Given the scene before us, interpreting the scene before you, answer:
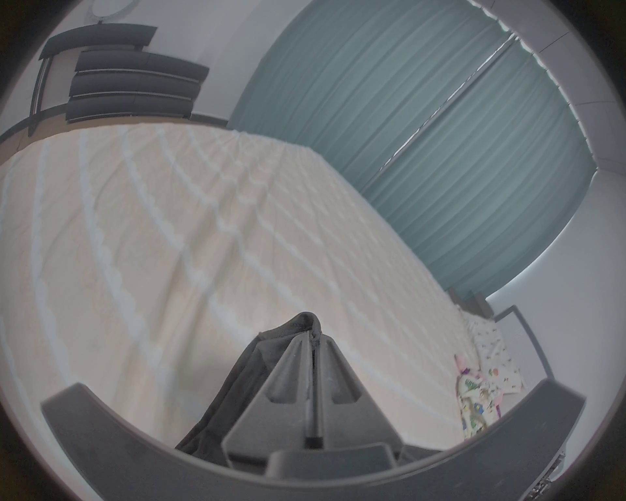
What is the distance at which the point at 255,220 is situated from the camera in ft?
0.87

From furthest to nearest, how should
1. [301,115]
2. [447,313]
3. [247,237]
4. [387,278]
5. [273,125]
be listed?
[273,125] → [301,115] → [447,313] → [387,278] → [247,237]

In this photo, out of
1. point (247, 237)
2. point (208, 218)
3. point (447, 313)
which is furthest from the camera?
point (447, 313)

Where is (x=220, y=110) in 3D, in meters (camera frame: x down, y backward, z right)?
(-1.586, -1.430, -1.034)

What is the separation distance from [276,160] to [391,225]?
1196 millimetres

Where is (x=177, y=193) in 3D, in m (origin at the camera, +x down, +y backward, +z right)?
(-0.081, -0.195, -0.192)

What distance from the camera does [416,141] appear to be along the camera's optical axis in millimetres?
1033

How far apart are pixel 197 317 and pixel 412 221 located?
153.4 centimetres

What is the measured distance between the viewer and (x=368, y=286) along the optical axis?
36.1 cm

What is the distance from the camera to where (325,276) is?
0.29 m

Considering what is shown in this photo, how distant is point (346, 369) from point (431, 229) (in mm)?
1571

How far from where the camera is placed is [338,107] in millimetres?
1172

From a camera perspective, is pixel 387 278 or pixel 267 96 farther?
pixel 267 96

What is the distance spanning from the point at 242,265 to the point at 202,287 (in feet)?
0.19

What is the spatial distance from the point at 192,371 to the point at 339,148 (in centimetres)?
159.3

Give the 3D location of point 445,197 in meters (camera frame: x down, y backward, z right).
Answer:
(-0.426, -1.105, 1.071)

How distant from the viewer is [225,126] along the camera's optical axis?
163.3cm

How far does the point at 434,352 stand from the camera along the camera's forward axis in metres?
0.38

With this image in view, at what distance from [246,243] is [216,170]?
18.0 cm

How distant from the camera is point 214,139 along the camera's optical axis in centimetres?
33.7

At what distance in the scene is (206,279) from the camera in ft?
0.51

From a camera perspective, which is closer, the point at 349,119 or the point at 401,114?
the point at 401,114
